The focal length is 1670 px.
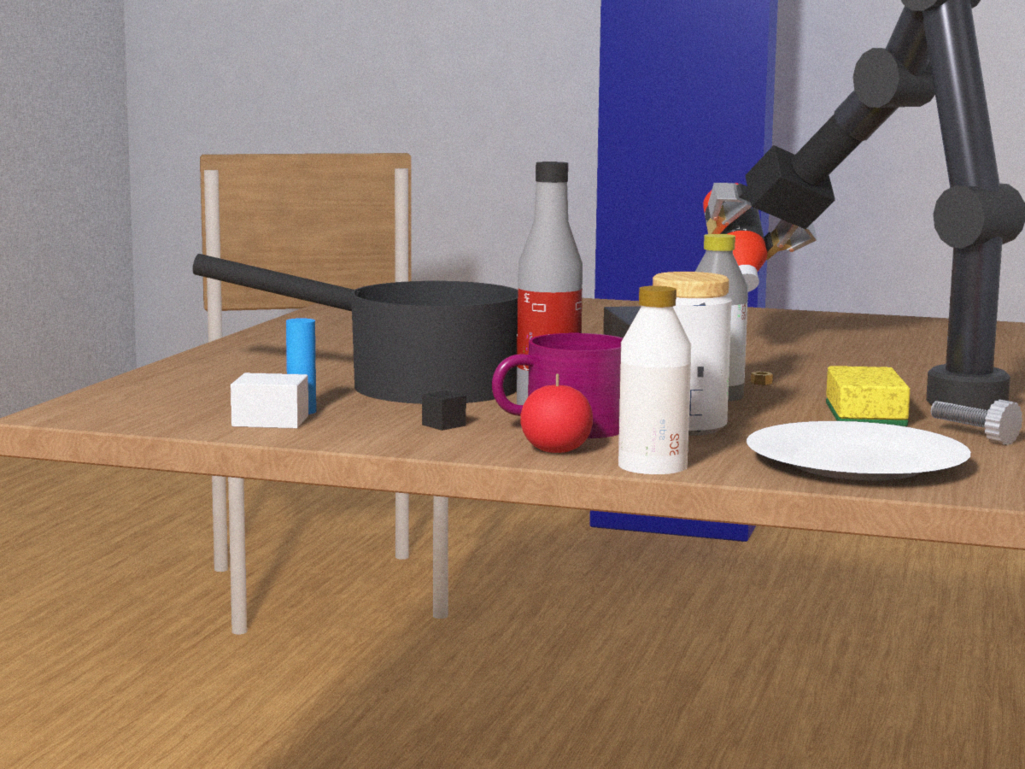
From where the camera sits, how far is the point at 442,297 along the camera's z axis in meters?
1.743

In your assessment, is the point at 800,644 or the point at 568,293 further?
the point at 800,644

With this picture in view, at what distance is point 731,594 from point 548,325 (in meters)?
1.901

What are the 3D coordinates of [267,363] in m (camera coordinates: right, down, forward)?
(-0.261, -0.022, 1.789)

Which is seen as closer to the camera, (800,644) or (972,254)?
(972,254)

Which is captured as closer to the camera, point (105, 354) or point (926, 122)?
point (926, 122)

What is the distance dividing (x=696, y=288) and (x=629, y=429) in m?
0.170

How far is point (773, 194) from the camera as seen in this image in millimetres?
1752

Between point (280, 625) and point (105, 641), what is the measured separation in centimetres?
31.9

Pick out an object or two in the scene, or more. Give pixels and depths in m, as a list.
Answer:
- bolt [992,420]: 1.448 m
- plate [858,449]: 1.421 m

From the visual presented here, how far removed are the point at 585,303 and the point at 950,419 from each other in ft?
2.605

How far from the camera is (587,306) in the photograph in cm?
219.8

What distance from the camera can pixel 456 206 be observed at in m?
4.436

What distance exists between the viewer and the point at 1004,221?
1.558 m

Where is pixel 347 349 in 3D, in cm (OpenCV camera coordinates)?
(-18.5, -3.9, 187.2)

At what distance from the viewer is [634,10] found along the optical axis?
3534mm

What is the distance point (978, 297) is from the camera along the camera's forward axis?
157.4 cm

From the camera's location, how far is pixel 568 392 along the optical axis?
4.589 ft
